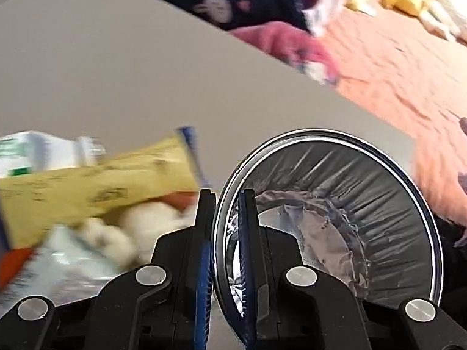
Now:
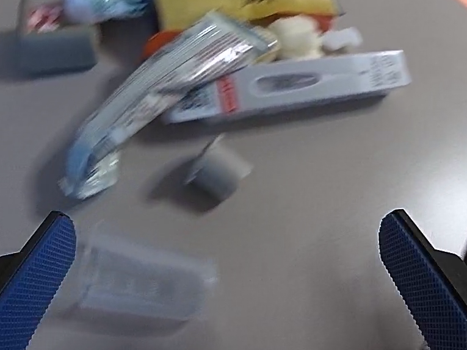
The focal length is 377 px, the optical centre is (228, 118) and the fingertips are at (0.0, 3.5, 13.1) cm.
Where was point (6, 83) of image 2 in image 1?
out of view
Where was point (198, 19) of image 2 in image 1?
[46, 236]
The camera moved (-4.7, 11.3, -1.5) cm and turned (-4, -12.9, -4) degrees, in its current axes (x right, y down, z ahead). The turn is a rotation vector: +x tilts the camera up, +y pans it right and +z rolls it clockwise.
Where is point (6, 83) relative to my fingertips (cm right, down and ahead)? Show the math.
Match in image 1: out of view, so can't triangulate
Estimated depth ~ 23.4 cm
Right of the camera ~ -15.8 cm
Down from the camera ~ -2.5 cm
From the fingertips = (right, down, depth) - fingertips = (-15.8, -2.5, 23.4) - (0.0, 3.5, 13.1) = (-15.8, -6.0, 10.3) cm
Between the fingers? no
